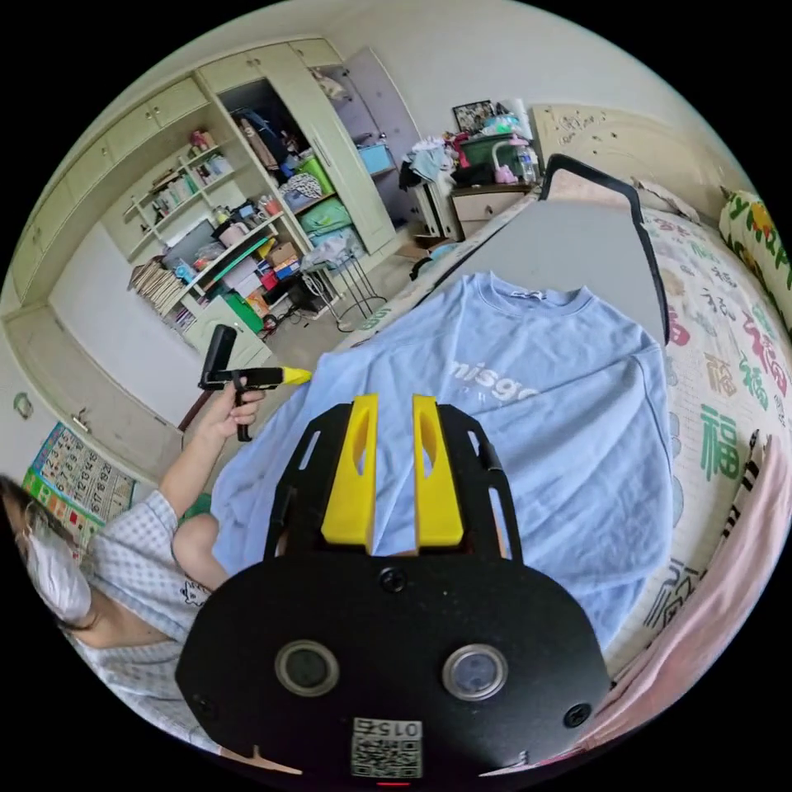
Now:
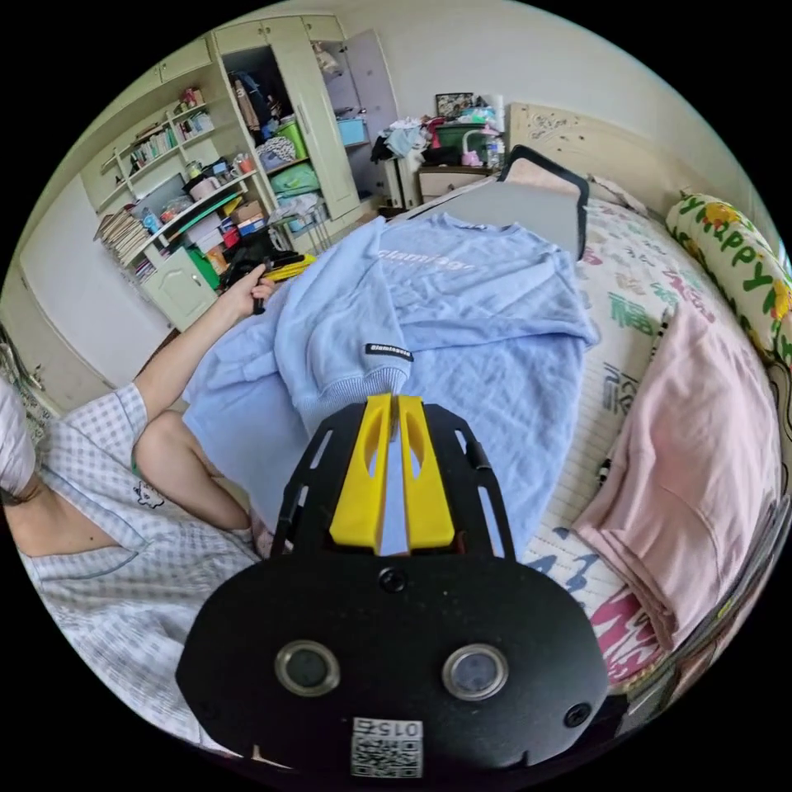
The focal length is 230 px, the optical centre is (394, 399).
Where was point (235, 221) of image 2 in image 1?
[271, 264]
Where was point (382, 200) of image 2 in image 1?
[419, 227]
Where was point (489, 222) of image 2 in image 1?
[548, 281]
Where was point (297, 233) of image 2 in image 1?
[335, 271]
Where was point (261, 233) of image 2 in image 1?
[297, 277]
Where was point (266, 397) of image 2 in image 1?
hidden
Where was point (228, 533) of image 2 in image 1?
hidden
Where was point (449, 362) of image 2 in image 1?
hidden
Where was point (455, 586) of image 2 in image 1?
on the gripper
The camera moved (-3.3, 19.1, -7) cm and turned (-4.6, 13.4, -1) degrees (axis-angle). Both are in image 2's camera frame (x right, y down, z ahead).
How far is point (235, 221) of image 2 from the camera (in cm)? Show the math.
Match in image 1: (271, 264)
Lens distortion: too large to triangulate
Estimated depth ≈ 126.6 cm
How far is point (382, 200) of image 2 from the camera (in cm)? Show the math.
Match in image 1: (419, 227)
Lens distortion: too large to triangulate
Estimated depth ≈ 190.3 cm
